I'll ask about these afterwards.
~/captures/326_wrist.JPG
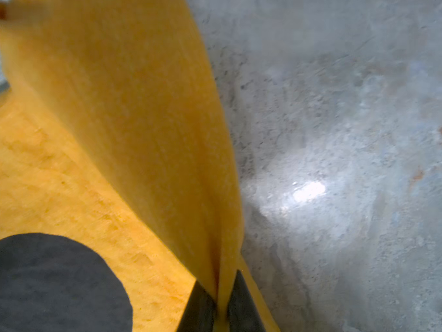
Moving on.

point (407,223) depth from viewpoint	13.7 centimeters
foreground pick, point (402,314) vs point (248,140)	point (248,140)
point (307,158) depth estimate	12.6 centimeters
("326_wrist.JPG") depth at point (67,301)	15.6 centimeters
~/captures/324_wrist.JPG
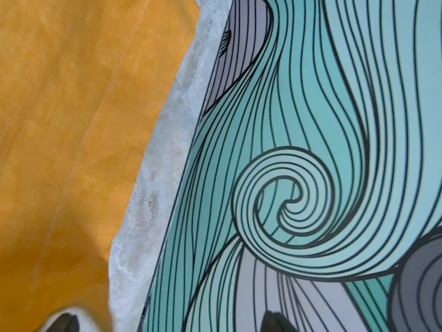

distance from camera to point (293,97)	31.4 centimeters
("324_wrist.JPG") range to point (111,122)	19.0 centimeters
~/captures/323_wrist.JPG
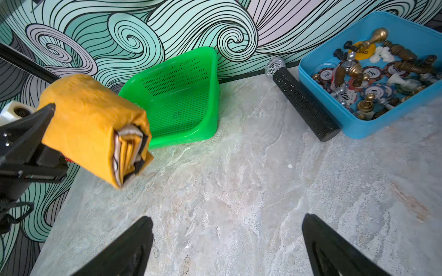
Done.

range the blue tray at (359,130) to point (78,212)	82.4 centimeters
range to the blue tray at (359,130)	26.0 centimeters
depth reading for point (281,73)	35.8 centimeters
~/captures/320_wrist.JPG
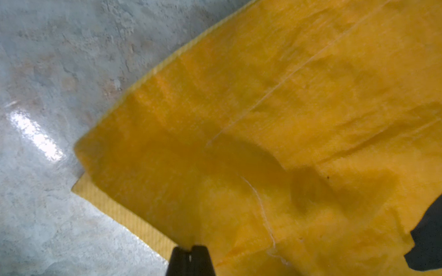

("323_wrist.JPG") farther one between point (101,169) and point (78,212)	point (78,212)
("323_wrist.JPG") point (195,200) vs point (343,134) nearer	point (343,134)
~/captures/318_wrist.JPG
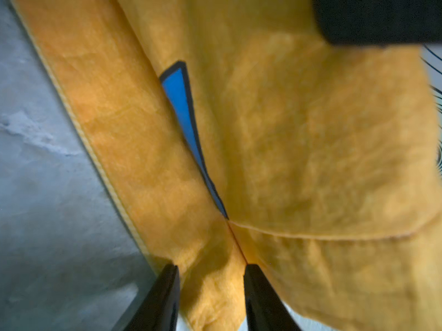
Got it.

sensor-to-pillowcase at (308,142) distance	5.7 centimeters
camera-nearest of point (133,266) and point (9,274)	point (9,274)
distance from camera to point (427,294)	5.8 centimeters
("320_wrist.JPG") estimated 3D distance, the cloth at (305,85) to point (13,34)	16.5 centimeters
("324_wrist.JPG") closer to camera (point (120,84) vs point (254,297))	point (120,84)
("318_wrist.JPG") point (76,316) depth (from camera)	7.4 centimeters
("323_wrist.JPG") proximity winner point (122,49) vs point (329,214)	point (329,214)
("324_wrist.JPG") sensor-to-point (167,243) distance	33.9 centimeters
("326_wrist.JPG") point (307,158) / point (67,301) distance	18.9 centimeters
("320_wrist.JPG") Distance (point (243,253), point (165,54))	13.4 centimeters
